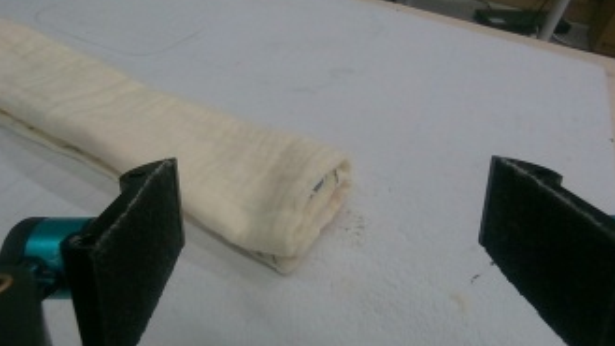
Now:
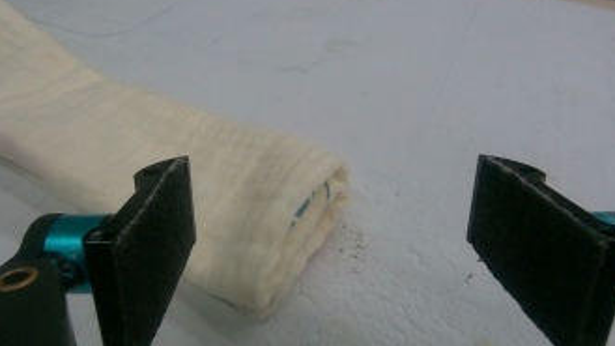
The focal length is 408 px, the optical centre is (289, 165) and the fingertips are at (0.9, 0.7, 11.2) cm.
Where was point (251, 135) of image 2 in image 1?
[274, 136]
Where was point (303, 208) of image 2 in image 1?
[319, 186]
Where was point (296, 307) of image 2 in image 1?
[312, 267]
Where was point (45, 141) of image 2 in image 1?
[113, 132]
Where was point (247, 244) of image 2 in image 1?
[276, 211]
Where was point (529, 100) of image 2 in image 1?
[496, 123]
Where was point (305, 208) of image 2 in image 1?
[320, 186]
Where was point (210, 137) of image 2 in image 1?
[240, 136]
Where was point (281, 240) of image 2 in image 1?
[303, 207]
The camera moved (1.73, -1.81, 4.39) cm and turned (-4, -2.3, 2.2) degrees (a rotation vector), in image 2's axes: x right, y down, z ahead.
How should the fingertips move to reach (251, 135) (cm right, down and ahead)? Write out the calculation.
Same point in image 1: (274, 136)
Lens distortion: small
With the camera's turn undone = (274, 136) rotated by (4, 2.3, -2.2) degrees = (289, 108)
Disparity in x = 289 − 251 = 38 px
Pixels from centre = 289 − 289 = 0 px
Depth = (focal length × move right − pixels from centre × move ahead) / disparity = (408 × 1.73 − 0 × 4.39) / 38 = (705.84 − 0) / 38 = 705.84 / 38 = 18.6 cm
Right of the camera = (x − centre x) × depth / focal length = (251 − 289) × 18.6 / 408 = -1.7 cm
Down from the camera = (y − centre y) × depth / focal length = (135 − 165) × 18.6 / 408 = -1.4 cm
From the fingertips = (right, down, depth) − fingertips = (-1.7, -1.4, 18.6) − (0.9, 0.7, 11.2) = (-2.6, -2.1, 7.4) cm
Between the fingers? no
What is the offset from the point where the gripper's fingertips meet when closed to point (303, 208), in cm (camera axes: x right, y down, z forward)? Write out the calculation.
Same point in image 1: (319, 186)
Lens distortion: small
With the camera's turn undone = (319, 186) rotated by (4, 2.3, -2.2) degrees = (336, 156)
Disparity in y = 156 − 208 = -52 px
Pixels from centre = 156 − 165 = -9 px
Depth = (focal length × move down − pixels from centre × move ahead) / disparity = (408 × (-1.81) − (-9) × 4.39) / (-52) = (-738.48 − (-39.51)) / (-52) = -698.97 / (-52) = 13.4 cm
Right of the camera = (x − centre x) × depth / focal length = (303 − 289) × 13.4 / 408 = 0.5 cm
Down from the camera = (y − centre y) × depth / focal length = (208 − 165) × 13.4 / 408 = 1.4 cm
From the fingertips = (right, down, depth) − fingertips = (0.5, 1.4, 13.4) − (0.9, 0.7, 11.2) = (-0.4, 0.7, 2.2) cm
Between the fingers? no
